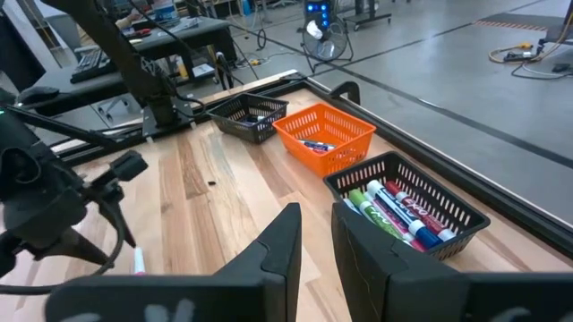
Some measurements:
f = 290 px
From the fingertips, the distance to the black basket near <387, 168> comes to 12.5 inches.
